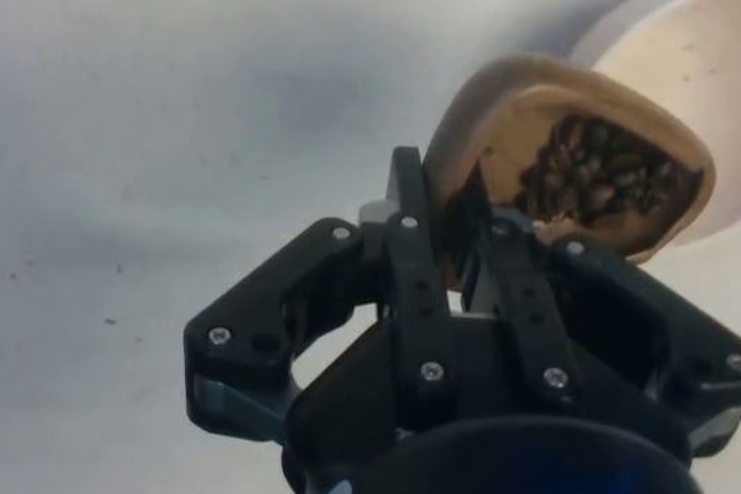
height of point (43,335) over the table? Its height is 0.0 cm.
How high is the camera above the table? It's 34.8 cm up.
